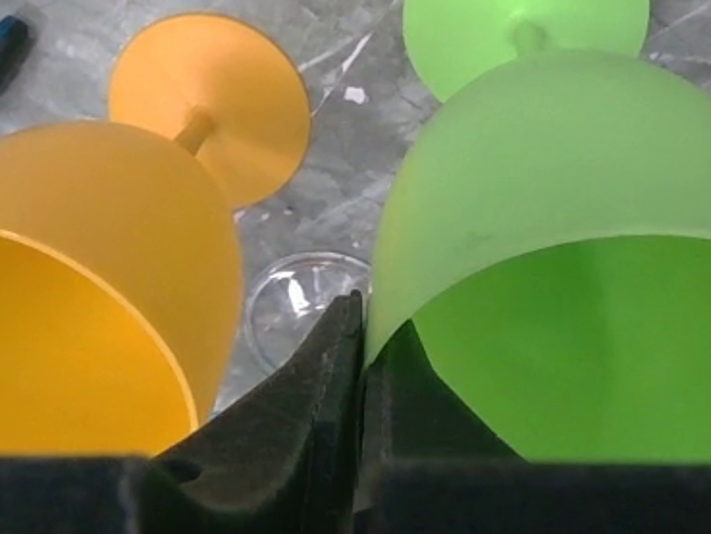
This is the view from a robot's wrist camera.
Of the spot at (571, 265) and the spot at (617, 184), the camera is closer to the spot at (617, 184).
From the spot at (515, 419) to the spot at (694, 440) it is 3.4 cm.
The spot at (476, 12) is more remote from the camera than the spot at (515, 419) by 7.5 cm.
Looking through the camera, the spot at (694, 440) is about 15.7 cm away.
